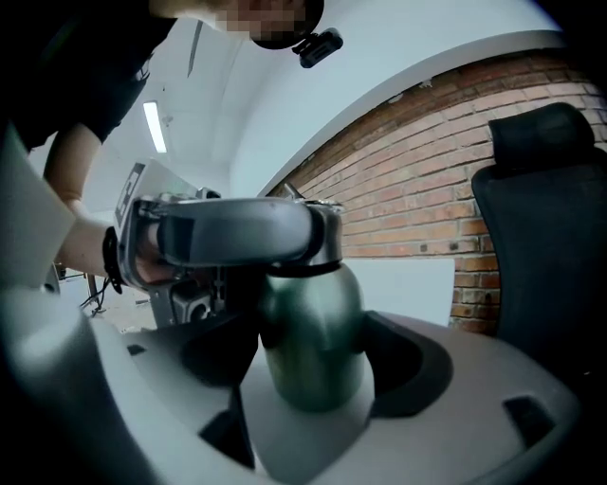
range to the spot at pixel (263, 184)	128.6 cm
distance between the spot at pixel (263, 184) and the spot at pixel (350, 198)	92.7 cm
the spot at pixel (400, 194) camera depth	50.6 cm
